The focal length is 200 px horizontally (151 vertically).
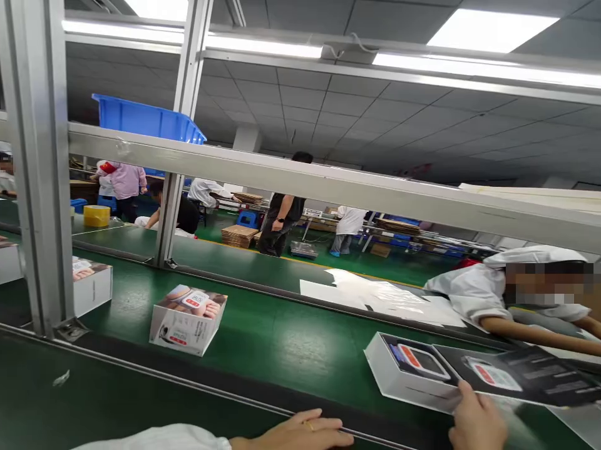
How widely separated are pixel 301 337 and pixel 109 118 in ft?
2.346

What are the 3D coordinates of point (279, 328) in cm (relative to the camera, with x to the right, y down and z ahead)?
(-5.8, 36.6, 51.9)

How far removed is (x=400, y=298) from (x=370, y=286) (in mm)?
123

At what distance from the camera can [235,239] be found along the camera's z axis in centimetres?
299.2

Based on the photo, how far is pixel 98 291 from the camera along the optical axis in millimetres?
395

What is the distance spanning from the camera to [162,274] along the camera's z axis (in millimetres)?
642

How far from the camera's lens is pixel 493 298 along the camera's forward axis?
953 millimetres

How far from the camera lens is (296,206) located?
1.771 meters

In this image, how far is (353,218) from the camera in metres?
3.608

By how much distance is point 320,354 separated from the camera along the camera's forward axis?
1.575ft

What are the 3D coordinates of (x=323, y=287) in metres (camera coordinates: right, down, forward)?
(0.083, 0.333, 0.812)

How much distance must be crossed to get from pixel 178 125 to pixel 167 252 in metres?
0.571

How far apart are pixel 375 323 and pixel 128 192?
3.438m

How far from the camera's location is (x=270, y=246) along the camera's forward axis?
71.98 inches

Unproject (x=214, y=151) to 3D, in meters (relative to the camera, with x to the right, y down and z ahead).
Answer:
(-0.114, -0.130, 0.246)

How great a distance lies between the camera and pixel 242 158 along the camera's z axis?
25.0 cm
